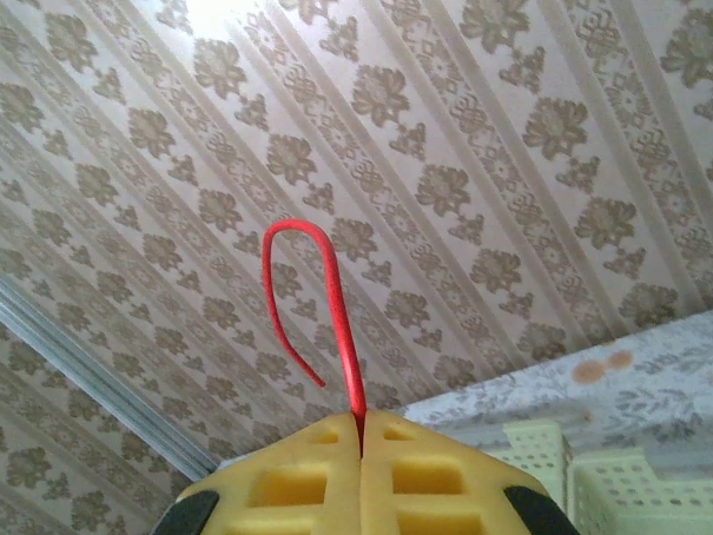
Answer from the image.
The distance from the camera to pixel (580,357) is 62 centimetres.
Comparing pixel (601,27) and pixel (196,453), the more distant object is pixel (196,453).
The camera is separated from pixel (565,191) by 53 centimetres.
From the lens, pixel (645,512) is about 42 centimetres away.
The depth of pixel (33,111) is 62 centimetres.
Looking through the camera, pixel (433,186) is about 56 centimetres away.
